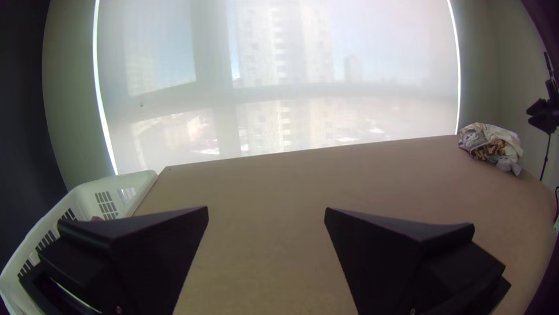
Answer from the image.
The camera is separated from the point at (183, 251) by 8 cm.
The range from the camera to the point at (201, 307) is 15 cm.
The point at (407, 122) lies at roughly 78 cm from the camera.
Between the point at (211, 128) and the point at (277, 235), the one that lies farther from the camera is the point at (211, 128).
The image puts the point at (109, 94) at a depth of 64 cm.
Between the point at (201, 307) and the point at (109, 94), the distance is 89 cm.
